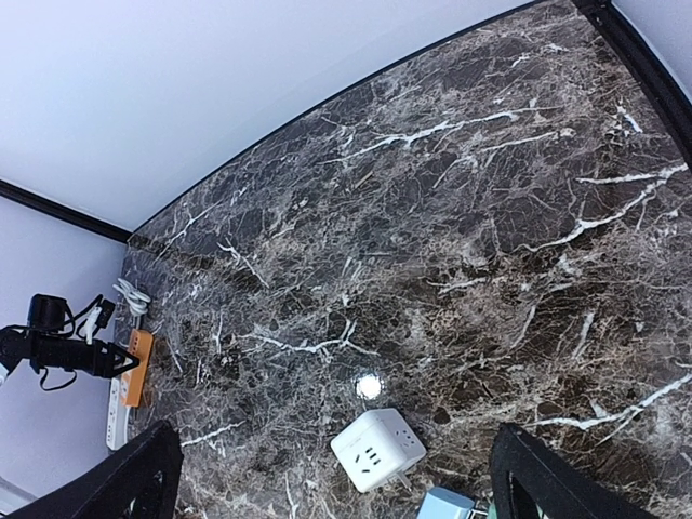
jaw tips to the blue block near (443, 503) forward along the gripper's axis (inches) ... 3
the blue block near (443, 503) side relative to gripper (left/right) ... right
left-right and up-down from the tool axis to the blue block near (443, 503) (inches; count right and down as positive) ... [4, 8]
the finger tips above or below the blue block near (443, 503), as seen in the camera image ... above
